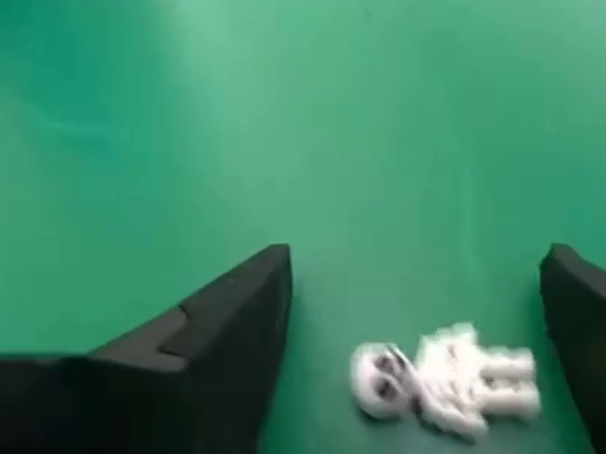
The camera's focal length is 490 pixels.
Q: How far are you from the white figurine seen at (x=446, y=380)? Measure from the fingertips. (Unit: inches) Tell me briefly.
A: I estimate 0.9 inches.
